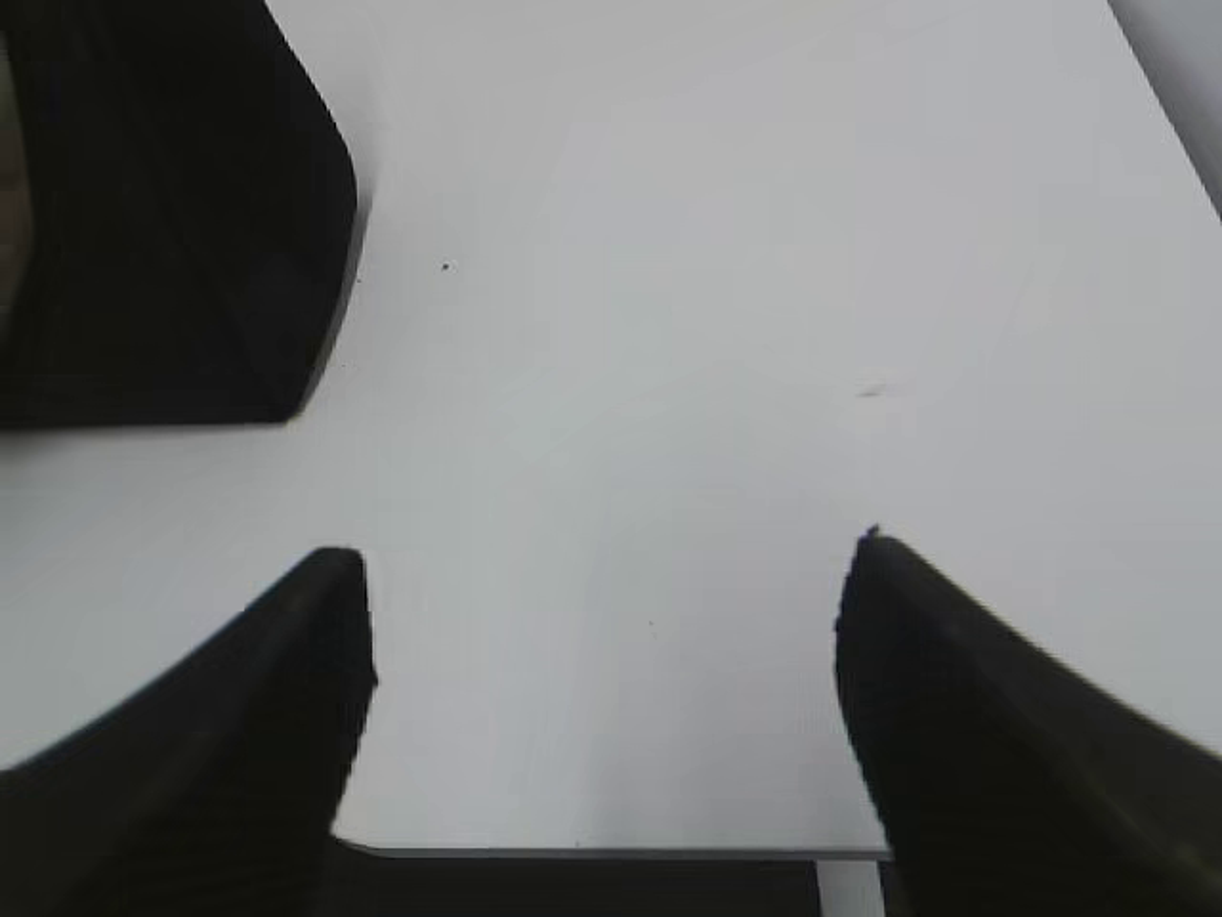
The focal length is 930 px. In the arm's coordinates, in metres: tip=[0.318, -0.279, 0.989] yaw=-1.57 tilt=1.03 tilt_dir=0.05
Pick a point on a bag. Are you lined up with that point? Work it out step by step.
Bag: pixel (161, 209)
Where the gripper would land if it went straight down: (650, 895)
Gap right in the picture ≈ -0.163 m
Gap up in the picture ≈ 0.208 m
Picture right, in the arm's axes = (cos(yaw), sin(yaw)) = (cos(-1.57), sin(-1.57)) = (0.001, -1.000)
Picture up, in the arm's axes = (-sin(yaw), cos(yaw)) = (1.000, 0.001)
Move = gap right × picture right + gap up × picture up = -0.163 × (0.001, -1.000) + 0.208 × (1.000, 0.001) = (0.208, 0.163) m
Goal = tip + move = (0.318, -0.279) + (0.208, 0.163) = (0.526, -0.116) m
Length of the move = √(0.208² + 0.163²) = 0.264 m
Lined up (within 0.02 m)? 0.264 ≥ 0.02, so no
